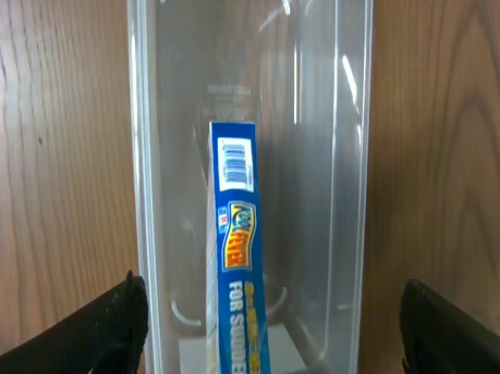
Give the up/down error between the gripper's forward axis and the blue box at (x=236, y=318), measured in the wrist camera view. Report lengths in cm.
Approximately 4.9 centimeters down.
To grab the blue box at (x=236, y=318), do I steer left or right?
Left!
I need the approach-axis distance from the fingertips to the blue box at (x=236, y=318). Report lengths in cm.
I'd say 4.2 centimeters.
